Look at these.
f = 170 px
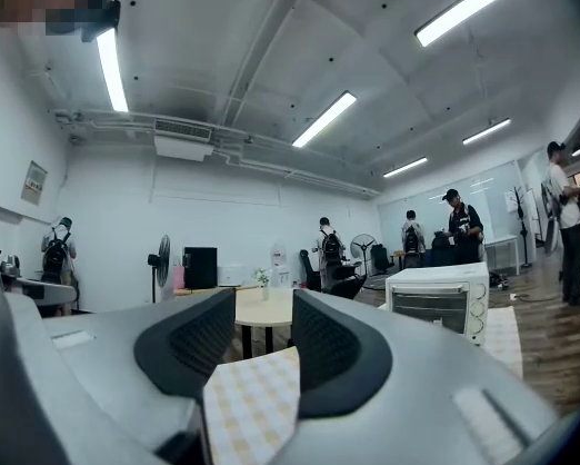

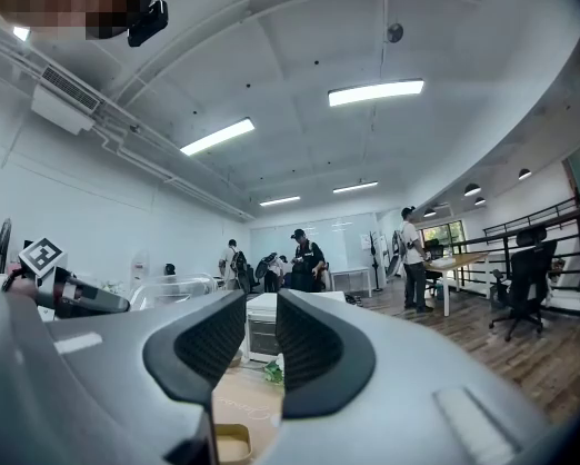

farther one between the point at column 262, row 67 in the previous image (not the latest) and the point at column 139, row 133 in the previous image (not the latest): point at column 139, row 133 in the previous image (not the latest)
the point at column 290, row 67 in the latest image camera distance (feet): 5.7
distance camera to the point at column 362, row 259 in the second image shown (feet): 16.3
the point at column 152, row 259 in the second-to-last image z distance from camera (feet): 5.9
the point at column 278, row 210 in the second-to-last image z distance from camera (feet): 12.0
